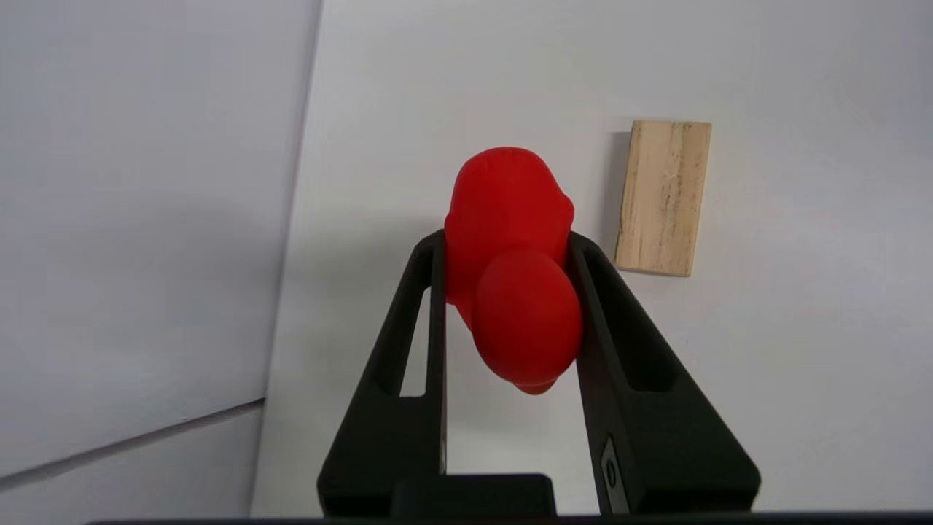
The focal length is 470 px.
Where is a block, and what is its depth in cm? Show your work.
Location: (668, 150)
Edge pixels: (651, 272), (672, 122)
Apparent size = √((672 - 651)² + (272 - 122)²) = 151 px
True size ≈ 6.1 cm
Depth = focal length × true size / apparent size = 470 × 6.1 / 151 = 19.0 cm
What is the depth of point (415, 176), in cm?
25.1
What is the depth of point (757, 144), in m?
0.190
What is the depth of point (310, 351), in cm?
27.5
